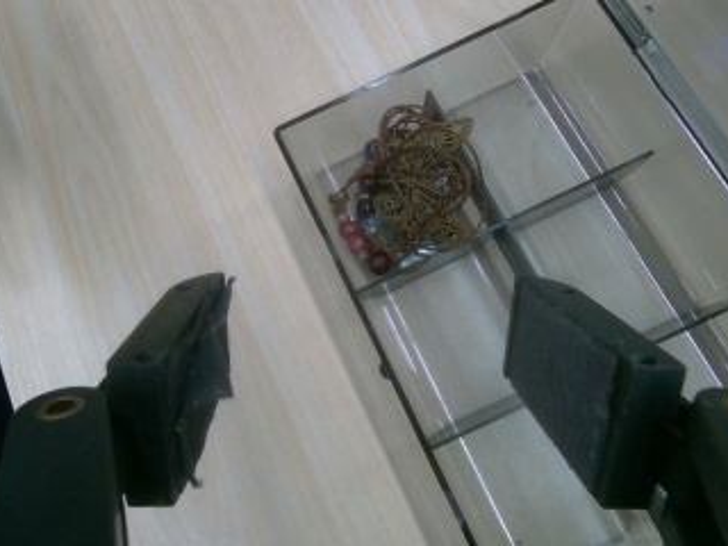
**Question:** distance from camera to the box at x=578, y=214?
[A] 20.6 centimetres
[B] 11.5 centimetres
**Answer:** A

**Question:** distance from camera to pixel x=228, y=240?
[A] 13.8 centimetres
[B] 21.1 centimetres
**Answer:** B

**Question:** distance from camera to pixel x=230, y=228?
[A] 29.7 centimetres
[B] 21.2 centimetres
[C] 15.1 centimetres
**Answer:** B

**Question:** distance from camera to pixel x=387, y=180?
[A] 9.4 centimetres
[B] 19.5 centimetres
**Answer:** B

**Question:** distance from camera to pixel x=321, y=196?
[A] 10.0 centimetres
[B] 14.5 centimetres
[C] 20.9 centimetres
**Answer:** C

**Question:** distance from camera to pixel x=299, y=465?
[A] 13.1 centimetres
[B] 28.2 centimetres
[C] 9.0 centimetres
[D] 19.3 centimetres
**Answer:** D

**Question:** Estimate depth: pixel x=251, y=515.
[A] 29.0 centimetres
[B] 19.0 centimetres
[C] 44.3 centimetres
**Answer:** B

